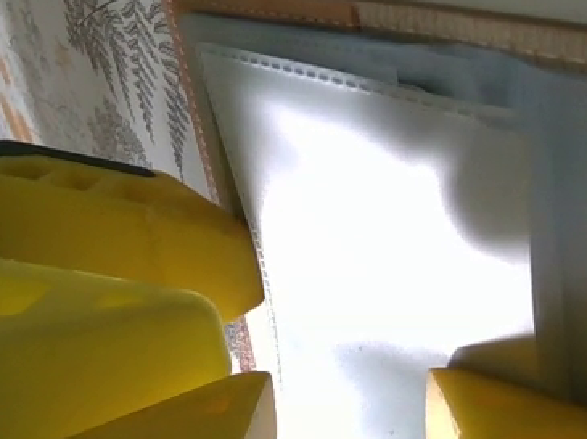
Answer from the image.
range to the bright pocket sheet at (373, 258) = 9.9 centimeters
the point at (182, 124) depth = 16.2 centimeters
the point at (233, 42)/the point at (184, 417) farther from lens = the point at (233, 42)
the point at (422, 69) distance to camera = 7.5 centimeters
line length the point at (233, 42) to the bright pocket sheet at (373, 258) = 4.4 centimeters
